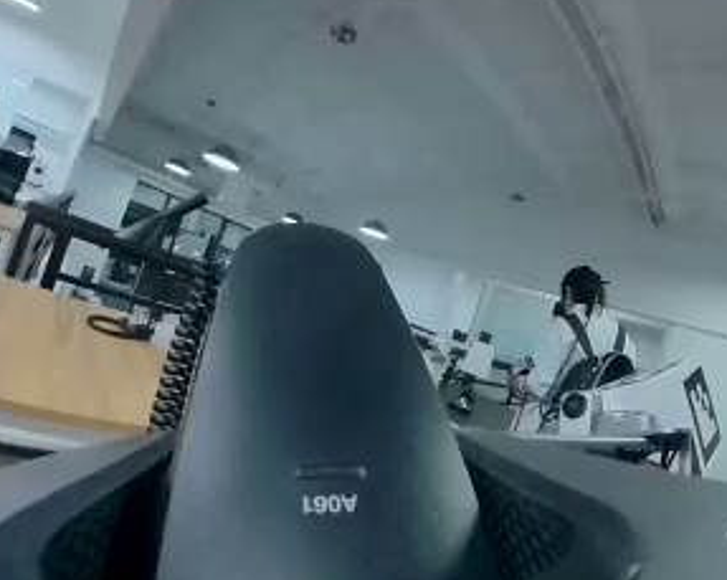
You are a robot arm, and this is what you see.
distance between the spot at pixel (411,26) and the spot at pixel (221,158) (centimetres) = 304.1
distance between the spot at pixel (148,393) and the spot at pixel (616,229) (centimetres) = 566.4
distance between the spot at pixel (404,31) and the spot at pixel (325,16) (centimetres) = 72.2
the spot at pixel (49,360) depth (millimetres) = 650
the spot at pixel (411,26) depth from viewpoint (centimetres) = 278.3
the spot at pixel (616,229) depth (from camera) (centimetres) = 475.4
